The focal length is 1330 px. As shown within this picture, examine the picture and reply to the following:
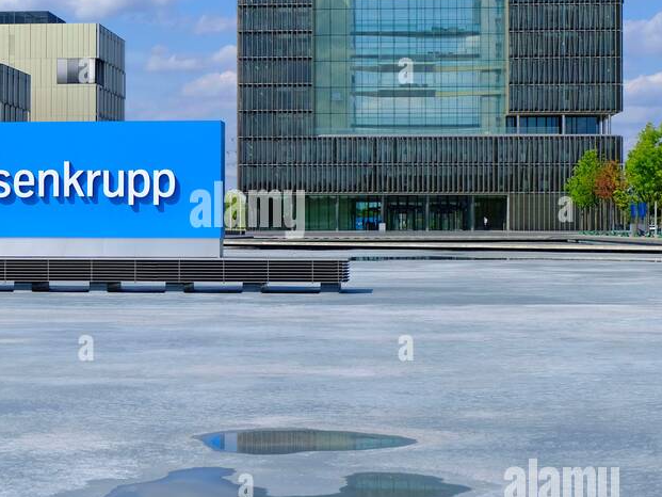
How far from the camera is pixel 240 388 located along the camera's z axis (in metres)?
12.6

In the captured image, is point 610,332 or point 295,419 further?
point 610,332

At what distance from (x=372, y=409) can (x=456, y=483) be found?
3.15 meters

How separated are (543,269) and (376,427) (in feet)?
108

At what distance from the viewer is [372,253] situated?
5785 cm

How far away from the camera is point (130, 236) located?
103 feet

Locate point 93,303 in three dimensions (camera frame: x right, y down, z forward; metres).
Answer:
(-4.61, 1.07, 25.66)

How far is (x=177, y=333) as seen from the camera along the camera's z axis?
61.3 feet

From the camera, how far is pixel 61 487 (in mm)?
7987

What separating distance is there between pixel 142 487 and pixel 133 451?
124cm

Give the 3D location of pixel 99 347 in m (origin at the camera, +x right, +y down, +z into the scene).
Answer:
(-2.89, 1.23, 16.53)

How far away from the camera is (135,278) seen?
98.4 ft

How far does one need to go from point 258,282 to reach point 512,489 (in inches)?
854

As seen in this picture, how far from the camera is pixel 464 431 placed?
10.3 meters

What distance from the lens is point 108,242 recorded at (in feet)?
103

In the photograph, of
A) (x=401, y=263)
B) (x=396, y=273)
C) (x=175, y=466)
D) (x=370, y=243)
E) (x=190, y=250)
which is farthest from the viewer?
(x=370, y=243)

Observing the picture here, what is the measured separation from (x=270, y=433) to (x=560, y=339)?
862cm

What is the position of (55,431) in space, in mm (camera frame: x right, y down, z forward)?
(-2095, 1394, 10056)

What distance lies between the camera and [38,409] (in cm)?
1119

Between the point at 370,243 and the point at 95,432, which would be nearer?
the point at 95,432

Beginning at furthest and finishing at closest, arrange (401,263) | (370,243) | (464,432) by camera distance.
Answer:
1. (370,243)
2. (401,263)
3. (464,432)

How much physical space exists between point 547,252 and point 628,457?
48612mm

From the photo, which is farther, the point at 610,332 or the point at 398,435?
the point at 610,332
